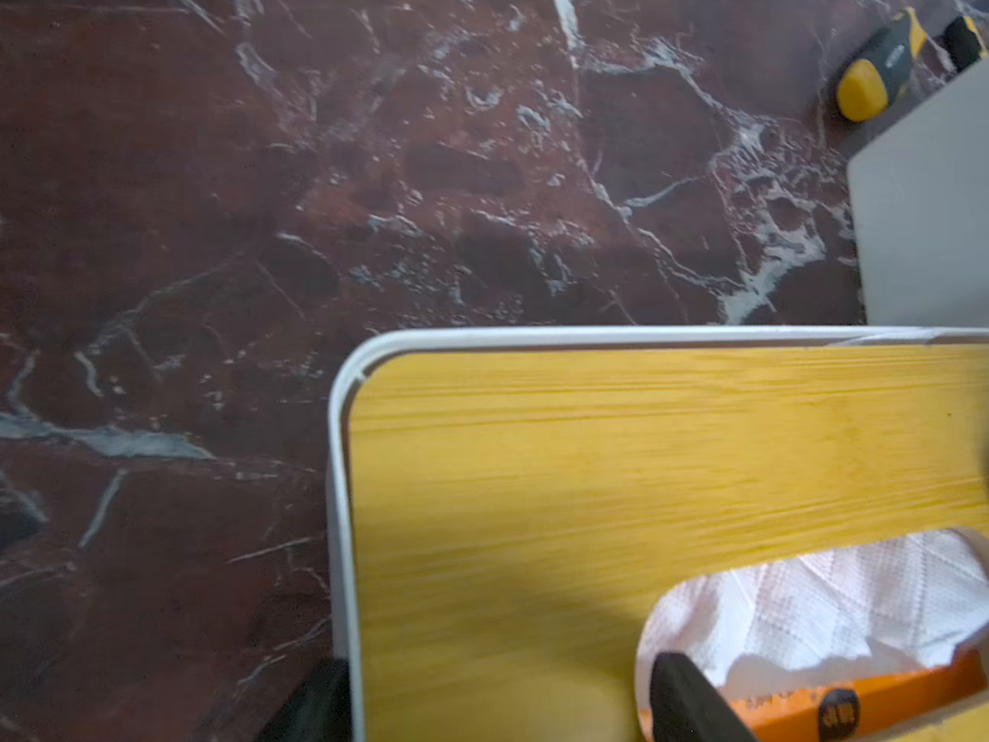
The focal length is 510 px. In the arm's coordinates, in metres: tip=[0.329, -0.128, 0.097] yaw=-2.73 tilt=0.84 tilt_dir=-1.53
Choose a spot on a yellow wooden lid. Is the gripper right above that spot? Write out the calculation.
Yellow wooden lid: pixel (640, 438)
Going straight down, the gripper lands at: (500, 675)
Offset right in the picture ≈ 0.026 m
Offset up in the picture ≈ 0.041 m
Picture right, in the arm's axes = (cos(yaw), sin(yaw)) = (cos(-2.73), sin(-2.73)) = (-0.916, -0.400)
Picture up, in the arm's axes = (-sin(yaw), cos(yaw)) = (0.400, -0.916)
Move = offset right × picture right + offset up × picture up = 0.026 × (-0.916, -0.400) + 0.041 × (0.400, -0.916) = (-0.007, -0.048) m
New position = tip + move = (0.329, -0.128) + (-0.007, -0.048) = (0.322, -0.176) m
Distance to move = √((-0.007)² + (-0.048)²) = 0.049 m
Lined up (within 0.02 m)? 0.049 ≥ 0.02, so no
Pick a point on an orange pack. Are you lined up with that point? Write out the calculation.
Orange pack: pixel (880, 701)
Going straight down, the gripper lands at: (500, 675)
Offset right in the picture ≈ 0.091 m
Offset up in the picture ≈ -0.010 m
Picture right, in the arm's axes = (cos(yaw), sin(yaw)) = (cos(-2.73), sin(-2.73)) = (-0.916, -0.400)
Picture up, in the arm's axes = (-sin(yaw), cos(yaw)) = (0.400, -0.916)
Move = offset right × picture right + offset up × picture up = 0.091 × (-0.916, -0.400) + (-0.010) × (0.400, -0.916) = (-0.087, -0.027) m
New position = tip + move = (0.329, -0.128) + (-0.087, -0.027) = (0.242, -0.155) m
Distance to move = √((-0.087)² + (-0.027)²) = 0.091 m
Lined up (within 0.02 m)? 0.091 ≥ 0.02, so no
